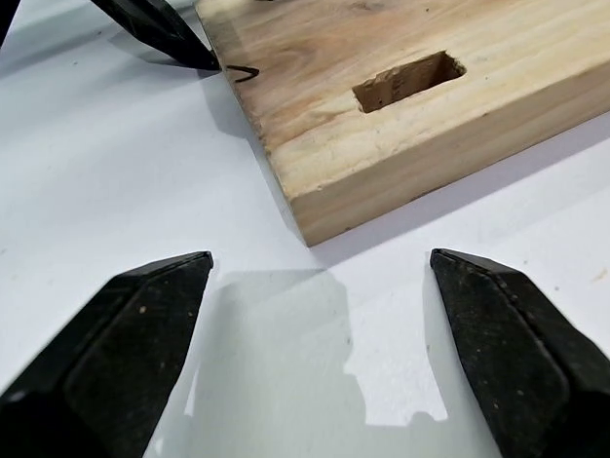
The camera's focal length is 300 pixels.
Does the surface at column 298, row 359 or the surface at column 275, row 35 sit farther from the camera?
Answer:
the surface at column 275, row 35
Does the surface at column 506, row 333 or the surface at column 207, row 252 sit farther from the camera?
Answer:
the surface at column 207, row 252
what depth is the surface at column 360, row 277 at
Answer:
around 10 cm
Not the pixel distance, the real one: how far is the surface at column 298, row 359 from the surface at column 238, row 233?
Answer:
around 5 cm
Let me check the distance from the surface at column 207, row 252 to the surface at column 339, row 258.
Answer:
around 5 cm
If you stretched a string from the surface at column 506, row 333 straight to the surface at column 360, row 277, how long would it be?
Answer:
around 5 cm
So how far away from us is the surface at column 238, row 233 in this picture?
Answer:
around 12 cm
